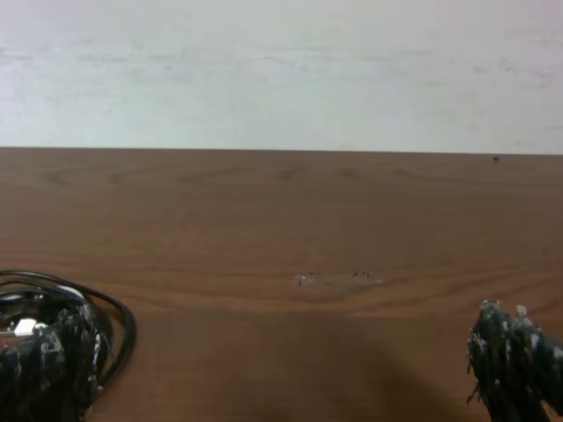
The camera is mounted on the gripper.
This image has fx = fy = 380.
<question>How distant is the spot at x=184, y=310 from the spot at x=419, y=231 (inches)? Answer in JSON.</question>
<answer>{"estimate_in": 10.5}</answer>
<question>Find the depth of the spot at x=46, y=259. In inches, please. Answer in JSON.</question>
<answer>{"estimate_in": 14.8}</answer>
<question>At what distance from the camera does the spot at x=184, y=310 appear (inches)? Answer in JSON.</question>
<answer>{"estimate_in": 12.7}</answer>
